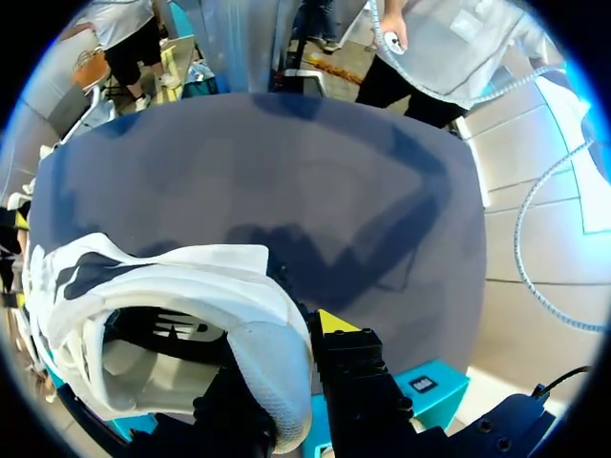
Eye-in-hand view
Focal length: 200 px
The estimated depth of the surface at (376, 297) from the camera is 14.2 in.
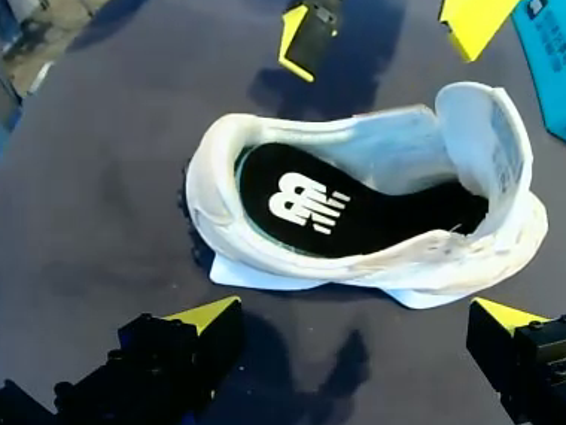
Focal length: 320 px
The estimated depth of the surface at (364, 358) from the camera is 8.5 in.
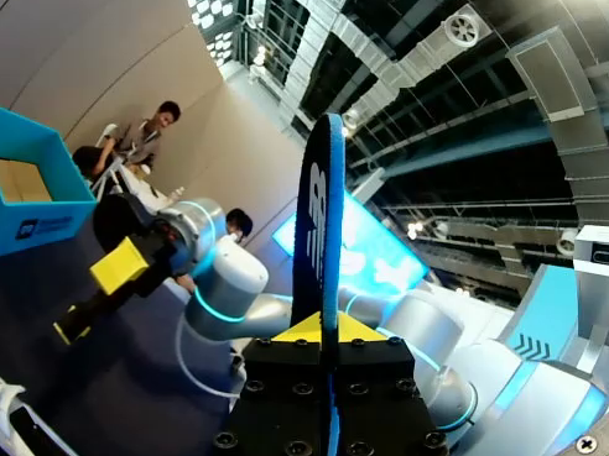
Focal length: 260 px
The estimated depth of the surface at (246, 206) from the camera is 86.0 in.
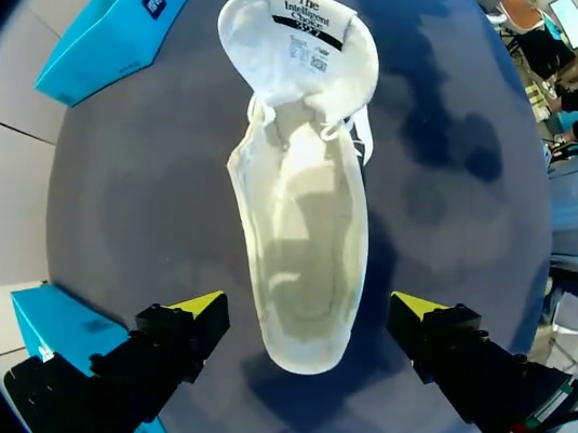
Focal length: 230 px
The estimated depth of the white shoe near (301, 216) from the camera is 8.2 in.
